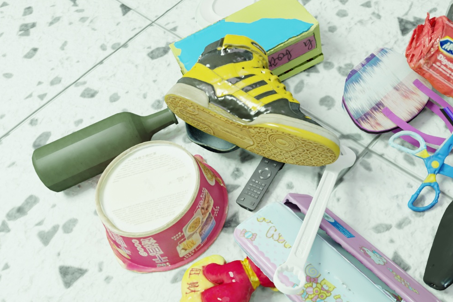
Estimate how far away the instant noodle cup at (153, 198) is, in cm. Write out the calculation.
Endpoints: (96, 206), (227, 206)
Physical size ≈ 17.5 cm
Size in the image = 227 − 96 = 131 px
Focal length ≈ 430 px
Depth = focal length × physical size / size in the image = 430 × 17.5 / 131 = 57.4 cm
